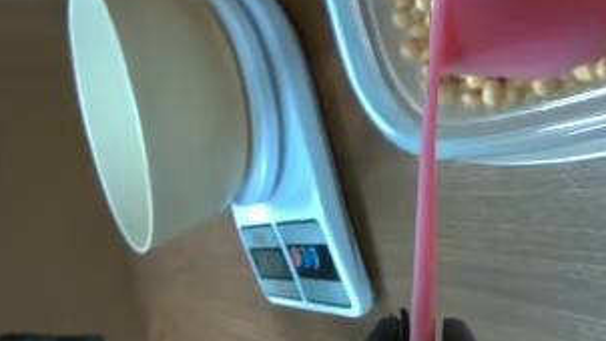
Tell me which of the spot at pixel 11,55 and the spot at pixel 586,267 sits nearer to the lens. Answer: The spot at pixel 586,267
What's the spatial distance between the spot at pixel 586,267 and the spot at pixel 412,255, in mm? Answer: About 117 mm
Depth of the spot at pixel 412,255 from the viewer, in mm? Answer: About 332 mm
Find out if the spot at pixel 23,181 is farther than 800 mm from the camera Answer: Yes
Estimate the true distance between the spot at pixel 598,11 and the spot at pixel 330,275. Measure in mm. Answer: About 297 mm
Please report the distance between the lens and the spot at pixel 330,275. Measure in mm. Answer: About 386 mm
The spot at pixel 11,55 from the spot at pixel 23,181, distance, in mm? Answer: About 206 mm
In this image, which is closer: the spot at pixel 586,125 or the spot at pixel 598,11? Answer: The spot at pixel 598,11
